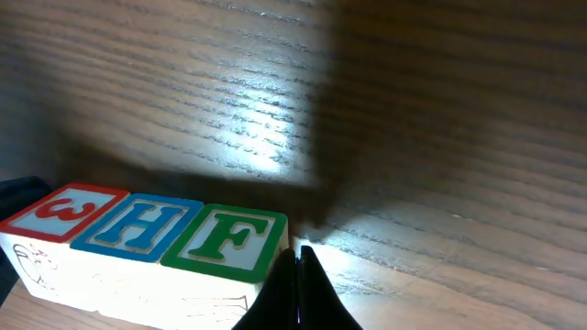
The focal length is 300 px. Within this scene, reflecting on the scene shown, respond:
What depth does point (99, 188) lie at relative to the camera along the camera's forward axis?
0.112 metres

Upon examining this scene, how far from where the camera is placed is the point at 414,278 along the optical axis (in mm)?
100

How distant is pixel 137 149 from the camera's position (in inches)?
3.98

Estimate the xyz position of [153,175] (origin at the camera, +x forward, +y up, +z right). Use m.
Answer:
(0.105, -0.004, -0.049)

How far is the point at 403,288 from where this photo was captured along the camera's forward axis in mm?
103

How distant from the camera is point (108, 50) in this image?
0.086 metres

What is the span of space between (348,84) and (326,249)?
5.7 cm

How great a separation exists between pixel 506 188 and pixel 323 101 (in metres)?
0.054

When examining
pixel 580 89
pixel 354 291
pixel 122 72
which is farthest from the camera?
pixel 354 291

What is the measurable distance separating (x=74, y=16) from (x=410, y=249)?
0.122 m

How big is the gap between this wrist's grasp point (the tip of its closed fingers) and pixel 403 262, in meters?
0.037

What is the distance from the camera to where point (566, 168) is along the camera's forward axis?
0.239 ft

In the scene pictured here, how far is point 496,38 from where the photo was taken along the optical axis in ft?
0.210

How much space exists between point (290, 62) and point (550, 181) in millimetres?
73

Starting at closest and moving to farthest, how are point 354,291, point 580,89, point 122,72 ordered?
point 580,89 < point 122,72 < point 354,291

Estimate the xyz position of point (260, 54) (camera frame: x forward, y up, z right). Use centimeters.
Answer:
(7.7, 2.8, -0.8)

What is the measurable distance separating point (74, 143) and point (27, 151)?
2.5cm

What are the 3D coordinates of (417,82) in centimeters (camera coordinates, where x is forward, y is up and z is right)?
(7.2, 2.0, 3.1)

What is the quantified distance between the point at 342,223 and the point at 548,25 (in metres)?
0.070

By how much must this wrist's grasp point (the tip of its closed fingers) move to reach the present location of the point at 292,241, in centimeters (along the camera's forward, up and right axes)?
(1.0, 0.7, 0.1)

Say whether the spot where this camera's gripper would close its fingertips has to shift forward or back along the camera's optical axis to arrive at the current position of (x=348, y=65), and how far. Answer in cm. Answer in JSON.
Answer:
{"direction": "back", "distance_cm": 2.1}

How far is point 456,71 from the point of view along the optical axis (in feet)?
0.226

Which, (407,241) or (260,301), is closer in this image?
(260,301)

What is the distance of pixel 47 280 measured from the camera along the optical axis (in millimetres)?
101

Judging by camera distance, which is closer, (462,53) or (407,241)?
(462,53)

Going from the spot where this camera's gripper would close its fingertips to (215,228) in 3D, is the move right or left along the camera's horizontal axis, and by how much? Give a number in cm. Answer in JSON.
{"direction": "left", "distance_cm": 2.4}

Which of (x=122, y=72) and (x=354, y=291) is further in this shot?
(x=354, y=291)
